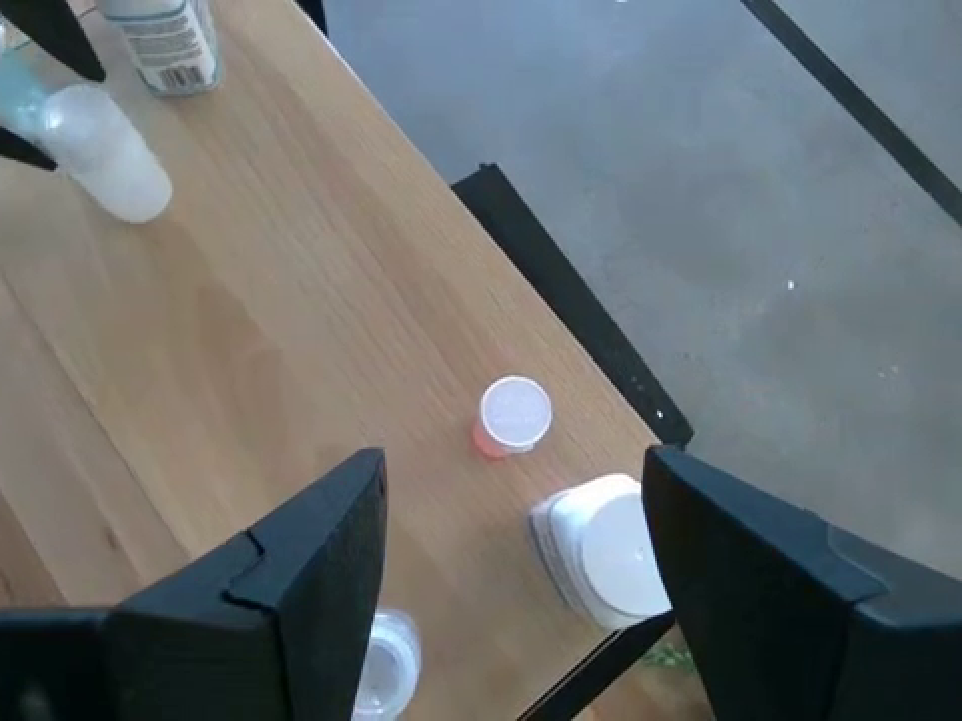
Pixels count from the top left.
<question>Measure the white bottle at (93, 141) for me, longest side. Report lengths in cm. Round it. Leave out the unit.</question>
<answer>7</answer>
